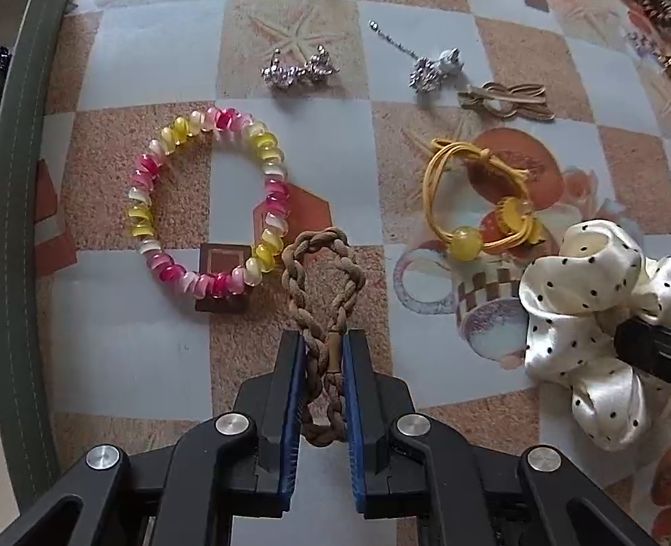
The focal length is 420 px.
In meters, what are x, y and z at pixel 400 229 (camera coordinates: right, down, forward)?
(0.026, -0.017, 0.164)

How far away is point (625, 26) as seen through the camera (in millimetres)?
218

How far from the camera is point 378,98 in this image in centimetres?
17.3

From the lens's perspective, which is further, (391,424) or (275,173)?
(275,173)

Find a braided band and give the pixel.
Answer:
(321, 294)

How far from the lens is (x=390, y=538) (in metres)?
0.14

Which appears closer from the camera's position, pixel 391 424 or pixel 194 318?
pixel 391 424

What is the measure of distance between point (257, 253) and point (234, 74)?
8.2cm

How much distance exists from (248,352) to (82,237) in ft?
0.26

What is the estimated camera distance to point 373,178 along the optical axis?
166mm

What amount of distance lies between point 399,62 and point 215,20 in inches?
3.59

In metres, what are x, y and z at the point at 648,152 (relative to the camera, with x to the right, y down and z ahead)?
(0.193, -0.068, 0.197)

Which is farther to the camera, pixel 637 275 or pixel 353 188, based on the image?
pixel 353 188

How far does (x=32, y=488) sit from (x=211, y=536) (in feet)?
0.35

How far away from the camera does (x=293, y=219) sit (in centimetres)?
15.9

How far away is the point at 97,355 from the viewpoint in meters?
0.14

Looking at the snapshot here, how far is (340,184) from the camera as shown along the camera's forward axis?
16.4 centimetres

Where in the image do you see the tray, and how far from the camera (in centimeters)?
[27,178], 13.7 centimeters

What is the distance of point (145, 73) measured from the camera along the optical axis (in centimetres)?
16.0
